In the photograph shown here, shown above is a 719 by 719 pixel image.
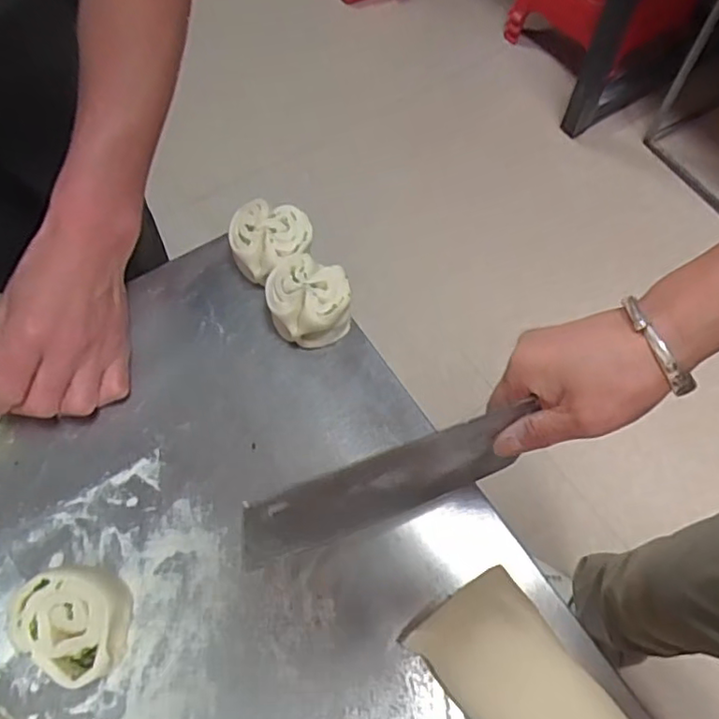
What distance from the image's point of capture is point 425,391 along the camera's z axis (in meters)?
1.245

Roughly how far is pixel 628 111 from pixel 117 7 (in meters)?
1.453

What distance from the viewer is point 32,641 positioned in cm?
34.8

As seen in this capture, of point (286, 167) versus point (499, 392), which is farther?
point (286, 167)

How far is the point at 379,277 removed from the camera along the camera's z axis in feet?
4.190

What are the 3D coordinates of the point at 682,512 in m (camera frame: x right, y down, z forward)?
(0.596, 0.283, 1.133)

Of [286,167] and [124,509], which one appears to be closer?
[124,509]

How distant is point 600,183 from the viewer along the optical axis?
145.8 cm

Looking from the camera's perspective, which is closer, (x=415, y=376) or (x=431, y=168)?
(x=415, y=376)

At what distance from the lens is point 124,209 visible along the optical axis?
1.473ft

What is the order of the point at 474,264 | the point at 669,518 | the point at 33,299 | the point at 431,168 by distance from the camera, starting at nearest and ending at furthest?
the point at 33,299, the point at 669,518, the point at 474,264, the point at 431,168

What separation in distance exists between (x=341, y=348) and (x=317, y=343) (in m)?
0.019

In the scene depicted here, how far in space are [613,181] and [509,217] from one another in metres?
0.282

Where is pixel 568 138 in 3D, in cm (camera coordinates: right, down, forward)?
(52.8, -55.9, 154.7)

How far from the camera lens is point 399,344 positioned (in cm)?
125.9

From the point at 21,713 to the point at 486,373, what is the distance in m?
1.039

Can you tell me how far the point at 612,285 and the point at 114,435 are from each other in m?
1.202

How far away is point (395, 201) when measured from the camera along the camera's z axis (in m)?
1.434

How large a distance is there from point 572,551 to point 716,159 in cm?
101.2

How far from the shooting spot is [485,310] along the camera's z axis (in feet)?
4.282

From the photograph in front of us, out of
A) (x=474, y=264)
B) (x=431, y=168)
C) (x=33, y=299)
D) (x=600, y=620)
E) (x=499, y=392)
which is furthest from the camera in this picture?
(x=431, y=168)

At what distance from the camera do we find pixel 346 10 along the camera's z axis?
1.746m

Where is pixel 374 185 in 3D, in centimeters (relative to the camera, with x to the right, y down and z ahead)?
(3.6, -40.9, 144.3)
